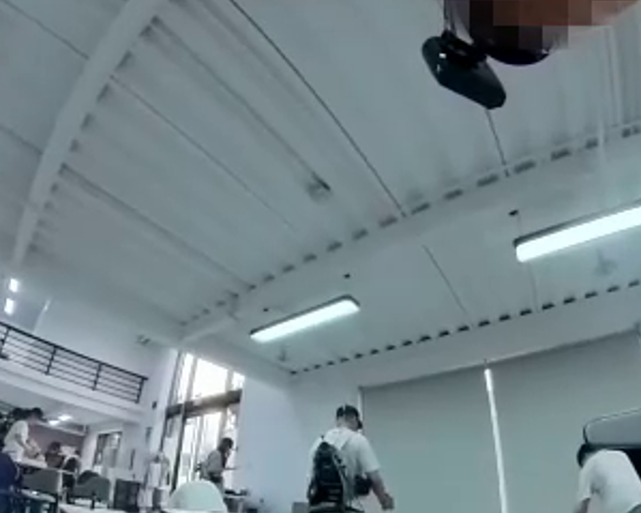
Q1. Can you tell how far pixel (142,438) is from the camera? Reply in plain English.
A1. Pixel (142,438) sits about 14.7 ft away.

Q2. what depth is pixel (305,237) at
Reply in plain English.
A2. Close to 8.3 ft.

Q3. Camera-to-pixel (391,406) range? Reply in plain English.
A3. About 12.4 ft.

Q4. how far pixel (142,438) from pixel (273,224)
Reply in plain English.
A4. Roughly 15.0 ft.

